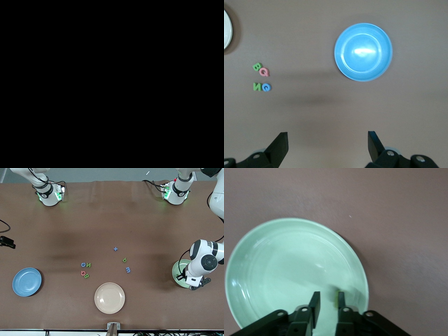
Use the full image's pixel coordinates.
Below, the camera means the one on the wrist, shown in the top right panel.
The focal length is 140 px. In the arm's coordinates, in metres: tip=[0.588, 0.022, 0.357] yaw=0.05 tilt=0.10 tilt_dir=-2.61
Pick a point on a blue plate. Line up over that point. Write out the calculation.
Blue plate: pixel (362, 51)
Where the gripper would land: (341, 84)
Error right in the image ~ 0.079 m
Error up in the image ~ 0.121 m
Image right, in the arm's axes = (cos(yaw), sin(yaw)) = (cos(0.05), sin(0.05)) = (0.999, 0.050)
Image up, in the arm's axes = (-sin(yaw), cos(yaw)) = (-0.050, 0.999)
Move = error right * image right + error up * image up = 0.079 * (0.999, 0.050) + 0.121 * (-0.050, 0.999) = (0.073, 0.125) m
Goal = tip + move = (0.588, 0.022) + (0.073, 0.125) = (0.661, 0.147) m
Distance to move = sqrt(0.073**2 + 0.125**2) = 0.145 m
Lined up to begin with (within 0.02 m)? 0.145 >= 0.02, so no
